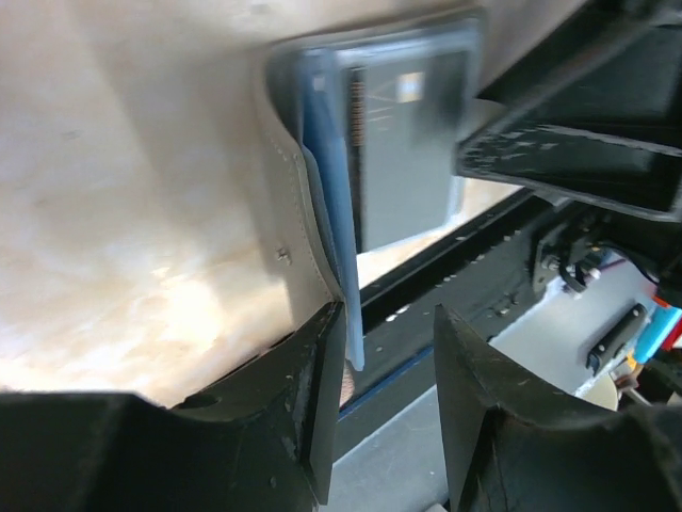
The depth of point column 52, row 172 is 13.9 cm.
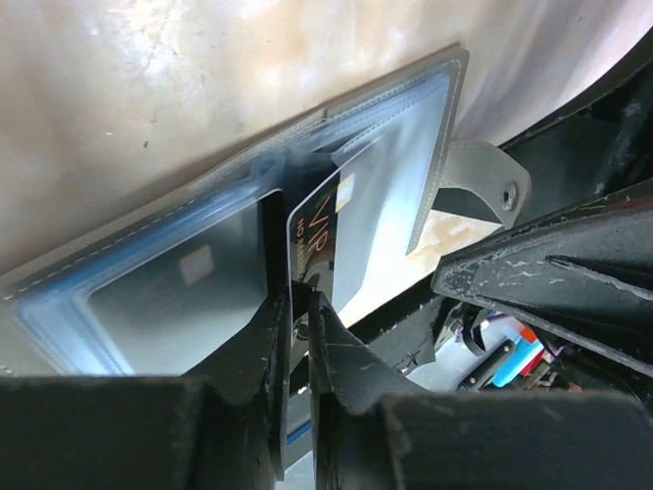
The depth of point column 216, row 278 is 12.9 cm.
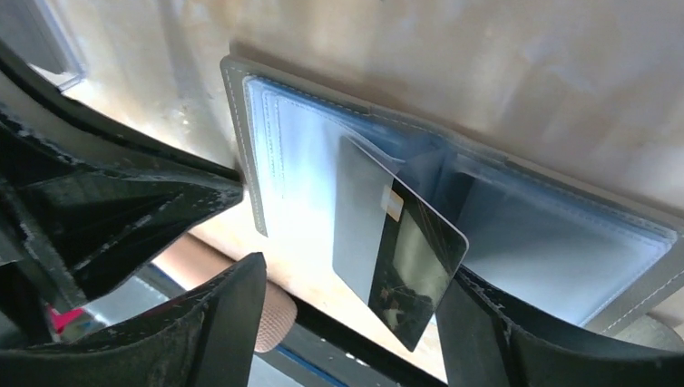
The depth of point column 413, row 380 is 25.4 cm.
